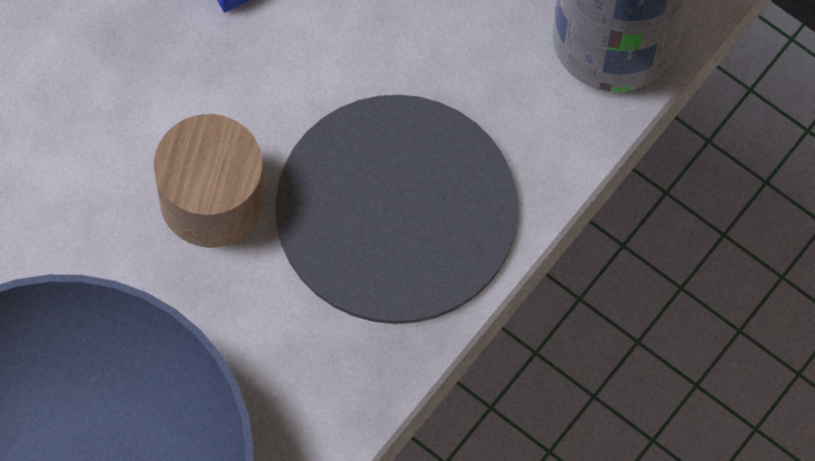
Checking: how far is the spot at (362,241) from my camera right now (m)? 1.26 m from the camera.
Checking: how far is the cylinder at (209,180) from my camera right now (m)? 1.23 m from the camera.
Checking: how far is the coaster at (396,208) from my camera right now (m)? 1.26 m from the camera.
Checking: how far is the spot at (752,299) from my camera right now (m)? 2.16 m from the camera.
